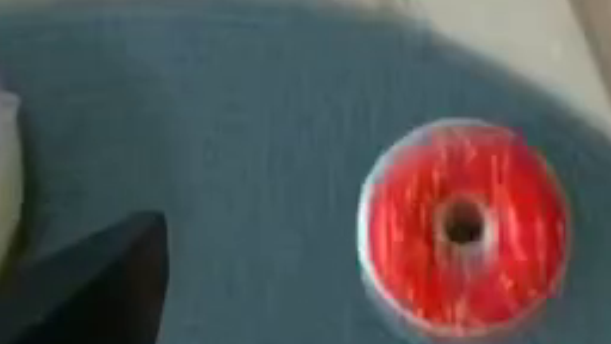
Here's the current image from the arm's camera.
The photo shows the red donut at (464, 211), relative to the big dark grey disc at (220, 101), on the right.
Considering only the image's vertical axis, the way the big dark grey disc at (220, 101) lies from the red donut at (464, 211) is up.
